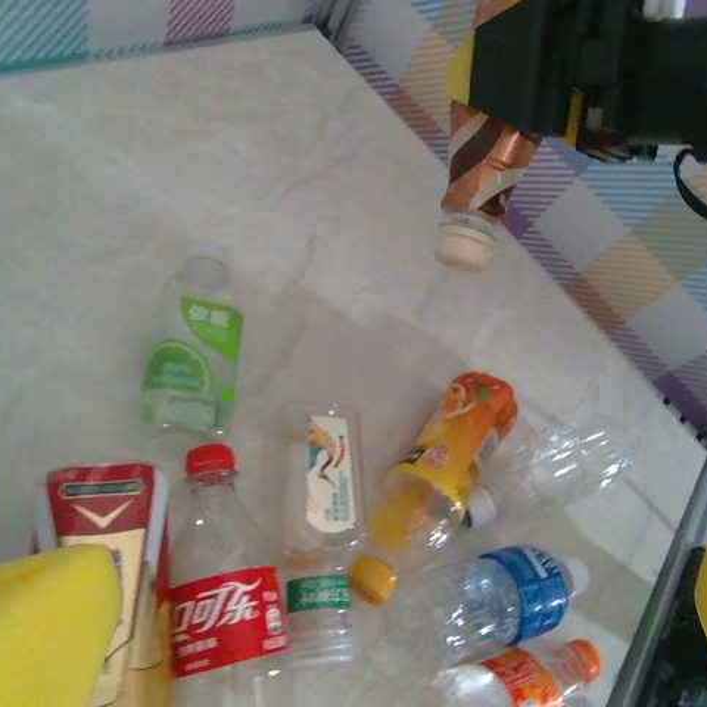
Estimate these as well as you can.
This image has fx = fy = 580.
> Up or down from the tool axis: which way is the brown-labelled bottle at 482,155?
Up
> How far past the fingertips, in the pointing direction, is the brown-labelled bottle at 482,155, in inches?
10.1 in
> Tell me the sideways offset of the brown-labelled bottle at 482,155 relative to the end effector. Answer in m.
Right by 0.043 m
